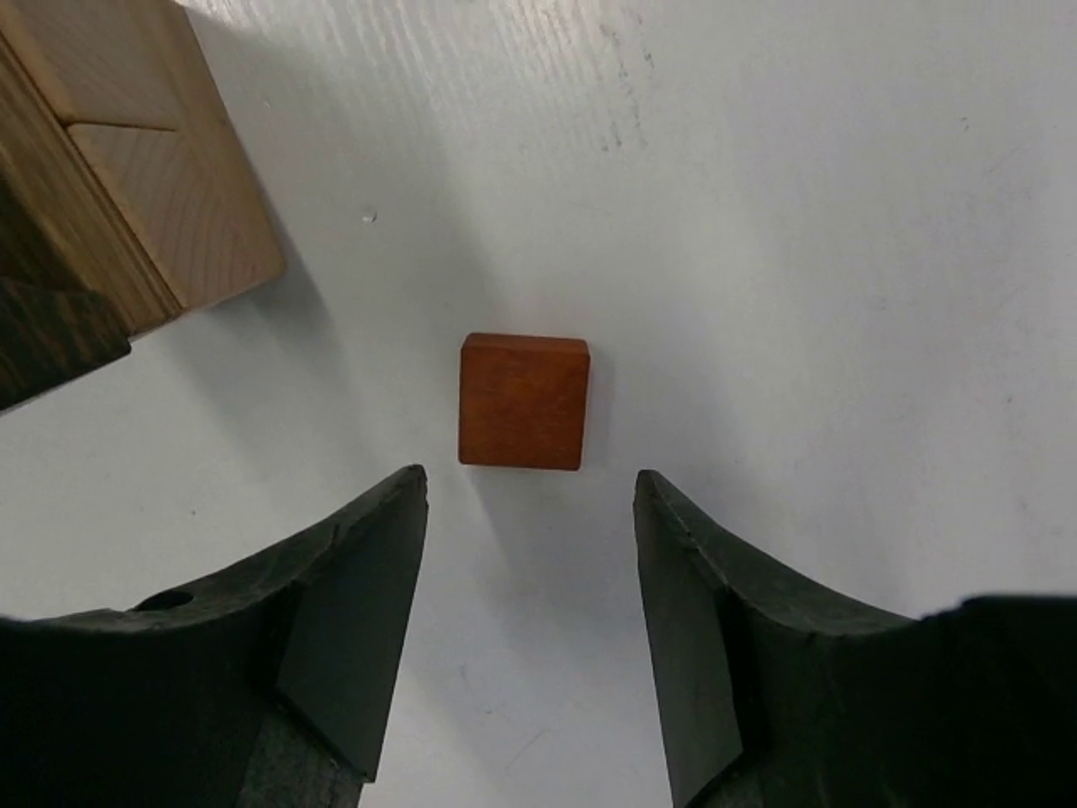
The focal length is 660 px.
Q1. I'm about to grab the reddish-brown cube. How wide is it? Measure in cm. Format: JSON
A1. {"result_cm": 2.9}

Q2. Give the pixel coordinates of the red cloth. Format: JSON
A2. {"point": null}

